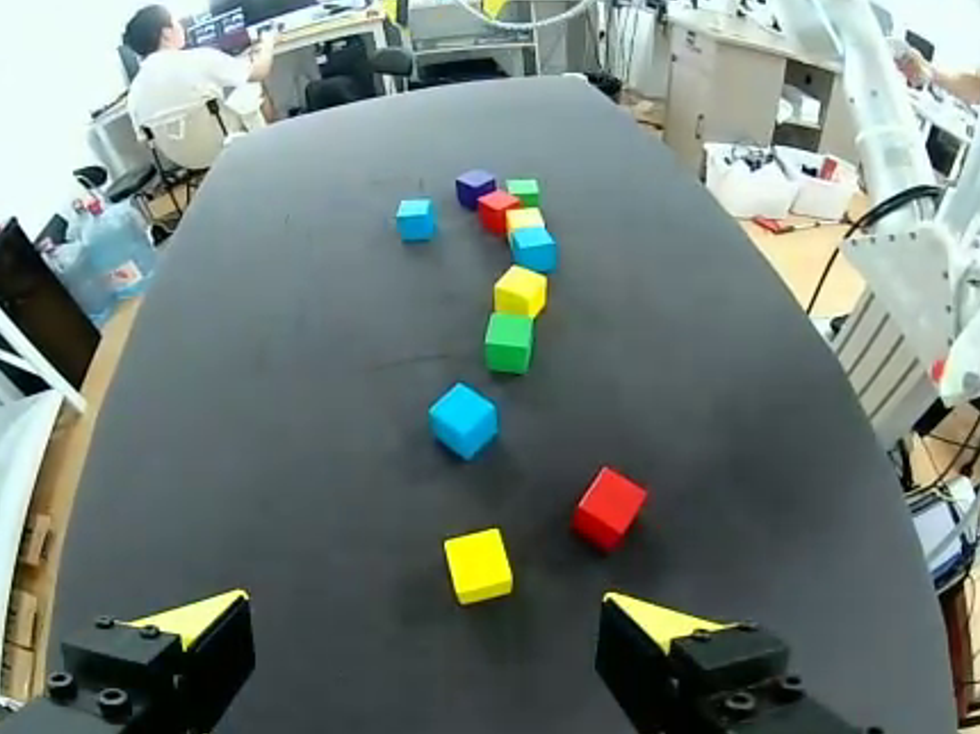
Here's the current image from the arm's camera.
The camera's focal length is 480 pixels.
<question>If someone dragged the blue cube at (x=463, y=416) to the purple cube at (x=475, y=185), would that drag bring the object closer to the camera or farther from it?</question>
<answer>farther</answer>
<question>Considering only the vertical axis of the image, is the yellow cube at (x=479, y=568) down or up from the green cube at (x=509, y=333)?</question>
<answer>down</answer>
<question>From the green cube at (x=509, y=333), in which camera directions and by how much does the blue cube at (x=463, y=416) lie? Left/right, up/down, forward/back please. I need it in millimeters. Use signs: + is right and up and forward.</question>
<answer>(-35, -58, -31)</answer>
